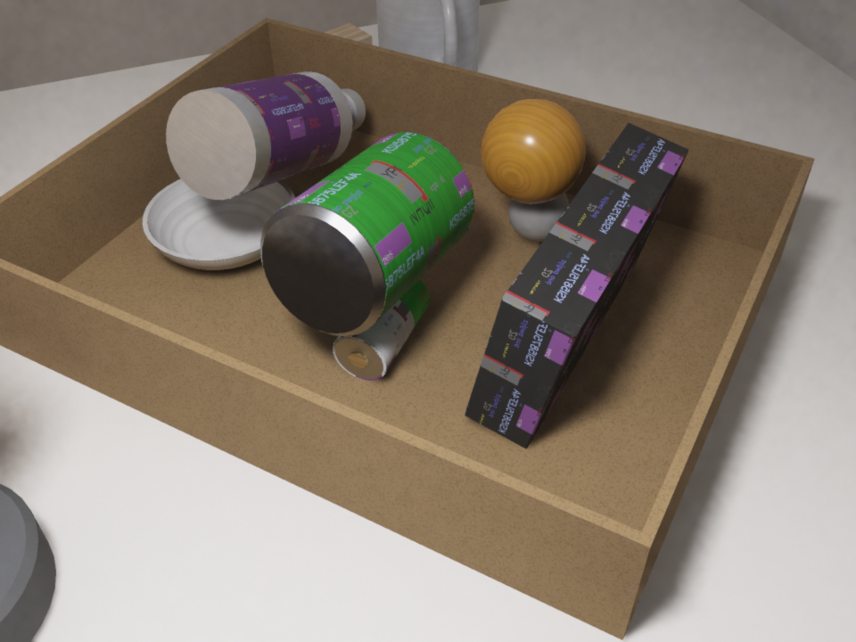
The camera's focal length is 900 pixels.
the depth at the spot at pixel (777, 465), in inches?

Approx. 18.3 in

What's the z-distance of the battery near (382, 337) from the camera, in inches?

Approx. 19.3 in

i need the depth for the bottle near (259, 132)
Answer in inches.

Approx. 19.9 in

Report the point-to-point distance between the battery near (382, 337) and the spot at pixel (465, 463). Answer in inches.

Approx. 5.2 in

